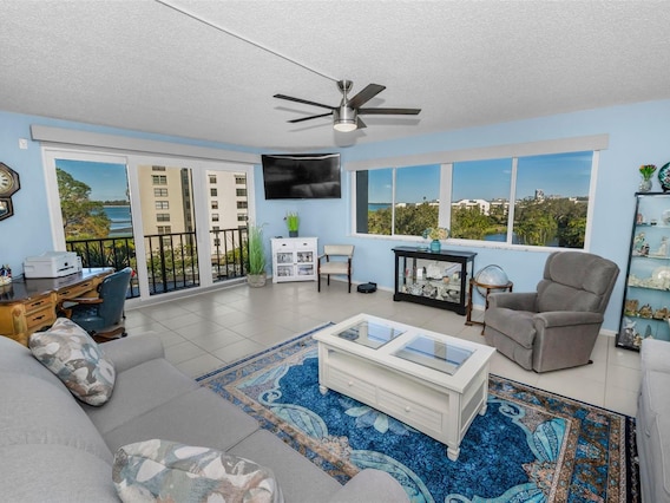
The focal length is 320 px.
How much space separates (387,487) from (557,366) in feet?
7.58

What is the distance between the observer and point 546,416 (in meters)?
2.08

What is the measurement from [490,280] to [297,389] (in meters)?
2.38

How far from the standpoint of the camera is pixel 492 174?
4115 mm

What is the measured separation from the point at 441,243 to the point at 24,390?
14.3 feet

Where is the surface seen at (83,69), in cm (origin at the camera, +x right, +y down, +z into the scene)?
(-182, -133, 240)

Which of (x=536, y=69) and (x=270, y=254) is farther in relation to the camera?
(x=270, y=254)

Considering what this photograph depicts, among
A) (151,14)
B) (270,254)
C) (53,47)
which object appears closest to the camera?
(151,14)

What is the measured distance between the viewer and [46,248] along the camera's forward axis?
3.80 metres

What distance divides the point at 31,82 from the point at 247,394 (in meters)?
3.00

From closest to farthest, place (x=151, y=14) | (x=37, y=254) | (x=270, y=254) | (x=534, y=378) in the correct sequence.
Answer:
1. (x=151, y=14)
2. (x=534, y=378)
3. (x=37, y=254)
4. (x=270, y=254)

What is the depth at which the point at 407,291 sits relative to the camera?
4696 mm

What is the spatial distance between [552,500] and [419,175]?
4084 millimetres

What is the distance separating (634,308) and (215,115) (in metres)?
4.76

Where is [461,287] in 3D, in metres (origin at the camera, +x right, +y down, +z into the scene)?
(1.68, 0.47, 4.10)

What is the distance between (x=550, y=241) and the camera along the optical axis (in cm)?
377

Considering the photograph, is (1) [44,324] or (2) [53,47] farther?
(1) [44,324]

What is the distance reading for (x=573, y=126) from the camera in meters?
3.37

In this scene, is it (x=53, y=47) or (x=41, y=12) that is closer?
(x=41, y=12)

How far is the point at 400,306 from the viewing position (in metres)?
4.46

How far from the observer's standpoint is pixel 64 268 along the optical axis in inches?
131

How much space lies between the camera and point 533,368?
2.60 metres

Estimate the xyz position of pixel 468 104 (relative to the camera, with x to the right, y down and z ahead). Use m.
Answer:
(1.35, -1.48, 3.12)
